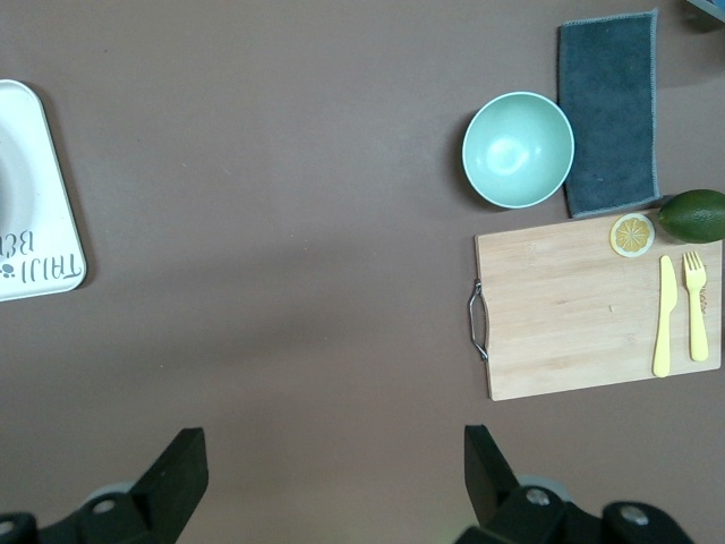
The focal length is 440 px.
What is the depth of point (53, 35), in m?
0.53
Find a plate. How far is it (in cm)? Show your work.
Position in the image: (41, 254)
Edge pixels: (43, 108), (43, 294)
Size in the image = 294 - 108 = 186 px
True size ≈ 23.9 cm
Distance = focal length × true size / size in the image = 440 × 23.9 / 186 = 56.5 cm
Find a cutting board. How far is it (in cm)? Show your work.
Position in the image: (572, 305)
Edge pixels: (593, 219), (614, 383)
Size in the image = √((614 - 593)² + (383 - 219)²) = 165 px
True size ≈ 23.7 cm
Distance = focal length × true size / size in the image = 440 × 23.7 / 165 = 63.2 cm
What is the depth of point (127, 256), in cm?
58.0
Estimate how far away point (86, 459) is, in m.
0.63
